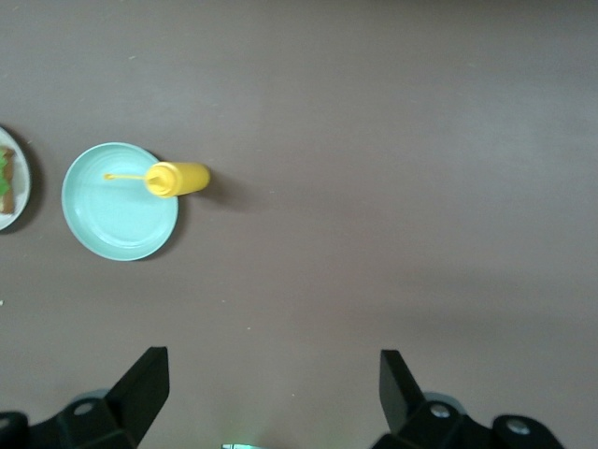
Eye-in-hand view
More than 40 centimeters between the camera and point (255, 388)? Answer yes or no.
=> yes
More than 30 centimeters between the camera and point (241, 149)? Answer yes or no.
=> yes
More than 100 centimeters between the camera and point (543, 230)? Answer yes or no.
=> no
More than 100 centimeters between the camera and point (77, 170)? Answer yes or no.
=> no
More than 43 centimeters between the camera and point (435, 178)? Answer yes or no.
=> yes
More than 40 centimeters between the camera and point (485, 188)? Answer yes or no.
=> yes
